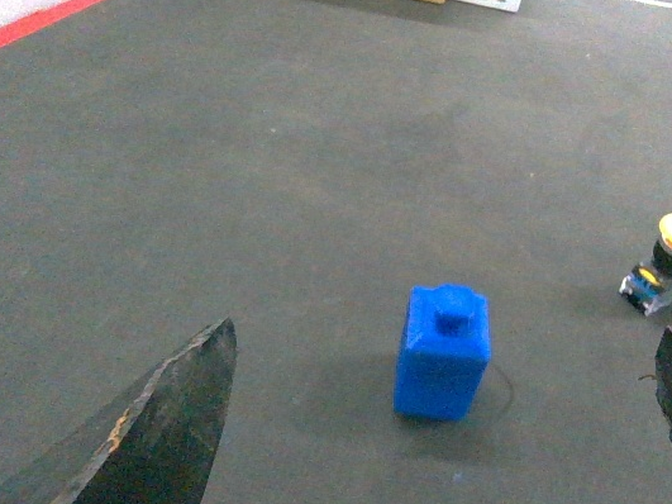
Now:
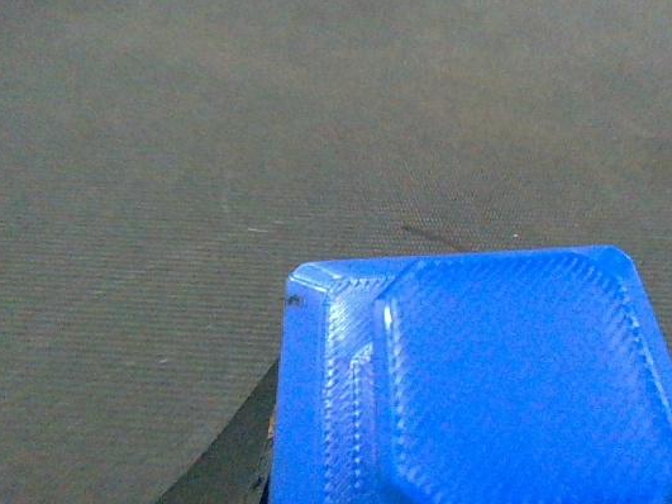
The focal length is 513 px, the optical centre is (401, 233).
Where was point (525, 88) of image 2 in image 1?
[490, 241]
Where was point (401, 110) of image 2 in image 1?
[416, 244]
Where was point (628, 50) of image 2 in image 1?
[557, 227]
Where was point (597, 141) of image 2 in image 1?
[526, 281]
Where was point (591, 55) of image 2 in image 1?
[534, 227]
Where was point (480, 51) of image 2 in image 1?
[467, 213]
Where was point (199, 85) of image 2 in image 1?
[298, 208]
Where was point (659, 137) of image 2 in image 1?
[562, 284]
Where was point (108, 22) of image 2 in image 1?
[241, 155]
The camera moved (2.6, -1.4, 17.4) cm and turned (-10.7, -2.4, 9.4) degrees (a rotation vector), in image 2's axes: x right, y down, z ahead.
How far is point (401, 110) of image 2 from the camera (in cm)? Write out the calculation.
Same point in image 1: (416, 244)
Lens distortion: small
With the camera's turn undone = (416, 244) rotated by (10.7, 2.4, -9.4) degrees = (432, 143)
Parallax in y = 143 - 110 = 33 px
Pixels from centre = 143 - 233 = -90 px
Depth = (focal length · move down - pixels from centre · move ahead) / parallax = (513 · (-1.4) - (-90) · 17.4) / 33 = (-718.2 - (-1566)) / 33 = 847.8 / 33 = 25.7 cm
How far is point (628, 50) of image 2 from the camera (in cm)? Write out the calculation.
Same point in image 1: (557, 227)
Lens distortion: small
With the camera's turn undone = (557, 227) rotated by (10.7, 2.4, -9.4) degrees = (574, 101)
Parallax in x = 574 - 628 = -54 px
Pixels from centre = 574 - 401 = 173 px
Depth = (focal length · move right - pixels from centre · move ahead) / parallax = (513 · 2.6 - 173 · 17.4) / (-54) = (1333.8 - 3010.2) / (-54) = -1676.4 / (-54) = 31.0 cm
